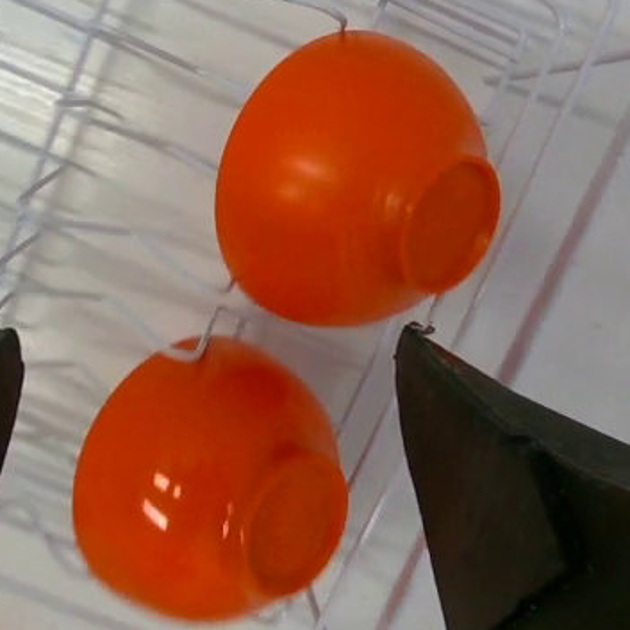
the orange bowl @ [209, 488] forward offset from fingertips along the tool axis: 1 cm
